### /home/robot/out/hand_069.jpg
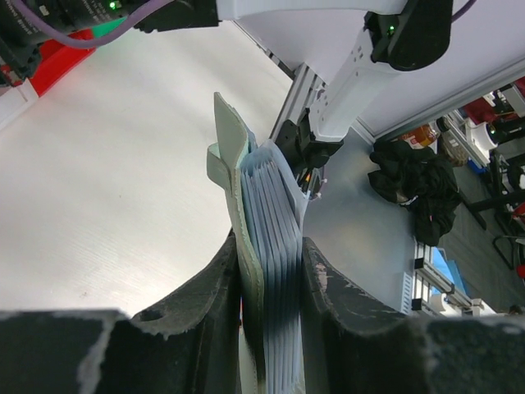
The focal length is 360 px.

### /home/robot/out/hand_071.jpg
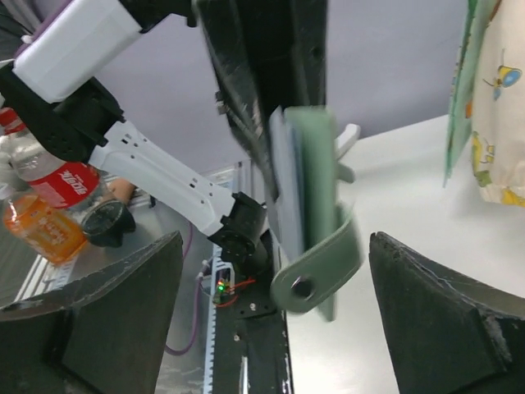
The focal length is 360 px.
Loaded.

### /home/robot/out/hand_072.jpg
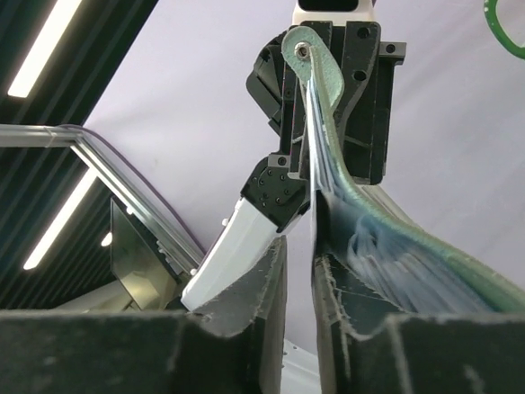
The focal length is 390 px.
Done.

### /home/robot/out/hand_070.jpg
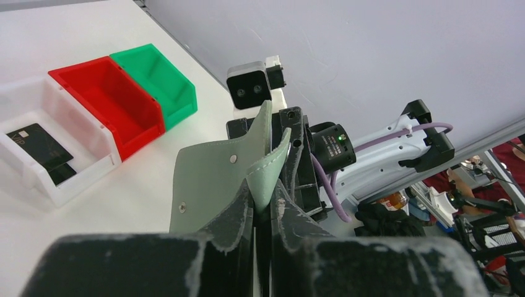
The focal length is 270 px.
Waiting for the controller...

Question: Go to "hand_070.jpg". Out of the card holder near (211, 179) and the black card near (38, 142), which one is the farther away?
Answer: The black card.

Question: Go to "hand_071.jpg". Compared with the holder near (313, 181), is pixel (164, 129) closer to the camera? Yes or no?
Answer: No.

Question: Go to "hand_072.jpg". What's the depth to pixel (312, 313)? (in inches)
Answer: 30.7 inches.

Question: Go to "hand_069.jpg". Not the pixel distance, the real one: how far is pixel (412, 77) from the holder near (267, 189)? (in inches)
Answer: 32.0 inches.

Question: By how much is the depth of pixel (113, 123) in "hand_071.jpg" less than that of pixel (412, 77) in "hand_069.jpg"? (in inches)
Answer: 13.4 inches.

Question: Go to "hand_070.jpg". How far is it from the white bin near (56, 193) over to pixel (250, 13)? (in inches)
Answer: 25.6 inches.

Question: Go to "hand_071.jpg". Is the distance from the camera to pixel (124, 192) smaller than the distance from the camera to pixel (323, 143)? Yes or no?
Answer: No.

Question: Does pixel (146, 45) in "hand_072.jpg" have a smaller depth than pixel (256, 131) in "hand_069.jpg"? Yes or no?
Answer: No.

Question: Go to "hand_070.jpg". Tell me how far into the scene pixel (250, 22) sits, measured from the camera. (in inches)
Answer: 30.9 inches.

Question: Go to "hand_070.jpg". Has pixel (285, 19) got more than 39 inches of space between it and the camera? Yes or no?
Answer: No.

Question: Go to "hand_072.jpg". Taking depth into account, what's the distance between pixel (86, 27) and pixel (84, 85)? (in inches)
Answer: 15.0 inches.

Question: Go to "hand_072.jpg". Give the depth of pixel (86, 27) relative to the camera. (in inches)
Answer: 86.9 inches.

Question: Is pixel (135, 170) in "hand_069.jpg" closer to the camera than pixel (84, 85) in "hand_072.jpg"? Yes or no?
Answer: Yes.

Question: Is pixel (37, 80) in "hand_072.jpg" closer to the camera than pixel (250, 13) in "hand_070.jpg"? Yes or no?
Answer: No.

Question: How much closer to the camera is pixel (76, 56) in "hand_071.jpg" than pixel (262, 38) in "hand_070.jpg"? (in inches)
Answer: 17.0 inches.

